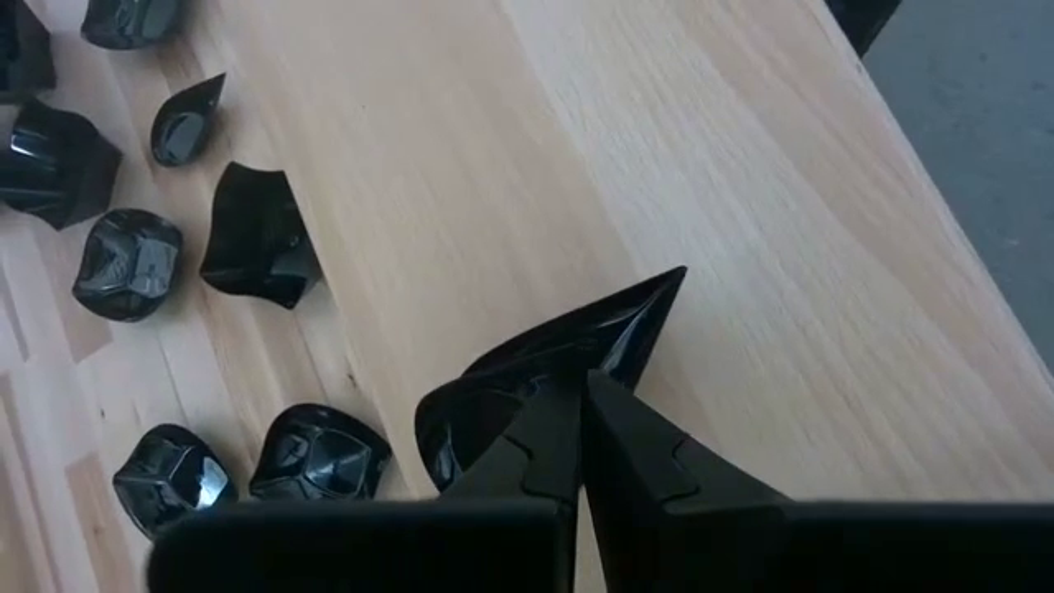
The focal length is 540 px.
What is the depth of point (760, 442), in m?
0.162
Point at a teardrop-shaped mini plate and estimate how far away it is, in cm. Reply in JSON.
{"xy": [185, 121], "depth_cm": 39.7}
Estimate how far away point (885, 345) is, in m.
0.154
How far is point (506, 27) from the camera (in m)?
0.191
